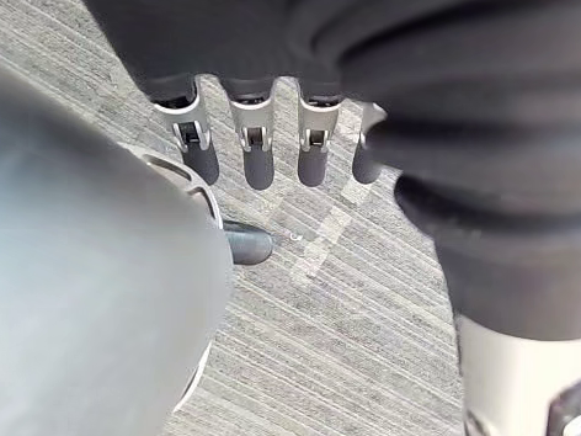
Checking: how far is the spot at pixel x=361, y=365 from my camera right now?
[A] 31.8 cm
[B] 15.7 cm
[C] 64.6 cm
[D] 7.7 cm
C
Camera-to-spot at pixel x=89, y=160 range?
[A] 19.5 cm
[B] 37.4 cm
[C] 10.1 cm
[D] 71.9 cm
C
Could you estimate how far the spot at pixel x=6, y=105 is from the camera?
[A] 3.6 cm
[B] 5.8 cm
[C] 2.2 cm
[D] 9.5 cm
D
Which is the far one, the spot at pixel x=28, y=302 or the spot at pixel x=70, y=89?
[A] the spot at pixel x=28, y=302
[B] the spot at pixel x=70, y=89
B
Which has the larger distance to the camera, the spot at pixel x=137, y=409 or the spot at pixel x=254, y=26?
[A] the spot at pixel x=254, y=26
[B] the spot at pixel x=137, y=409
B
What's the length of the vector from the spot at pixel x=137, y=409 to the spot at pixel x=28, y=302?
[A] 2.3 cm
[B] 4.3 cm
B
